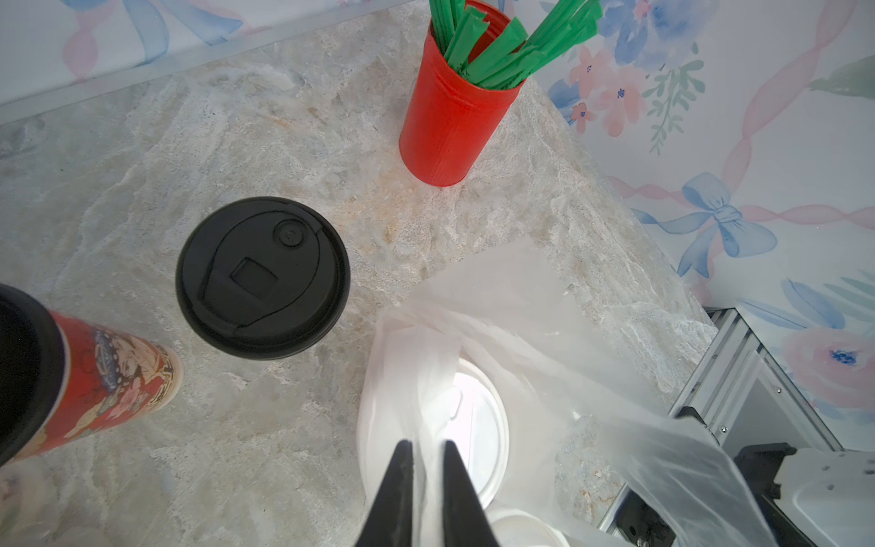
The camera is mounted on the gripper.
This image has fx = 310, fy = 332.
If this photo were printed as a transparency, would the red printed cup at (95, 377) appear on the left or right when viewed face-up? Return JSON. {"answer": "left"}
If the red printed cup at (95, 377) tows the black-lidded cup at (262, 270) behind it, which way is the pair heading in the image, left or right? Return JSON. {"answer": "left"}
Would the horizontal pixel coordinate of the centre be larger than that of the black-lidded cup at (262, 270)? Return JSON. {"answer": "yes"}
